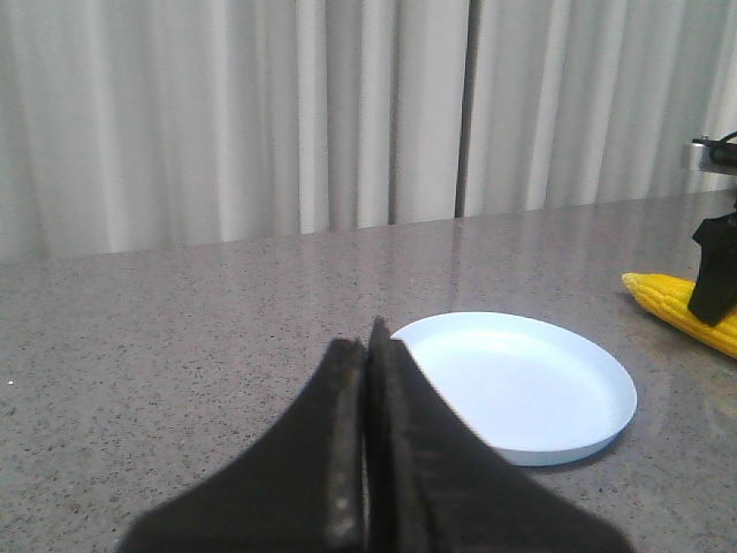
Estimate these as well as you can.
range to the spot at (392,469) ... 0.076 meters
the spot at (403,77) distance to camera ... 0.797 meters
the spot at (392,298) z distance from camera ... 0.587 meters
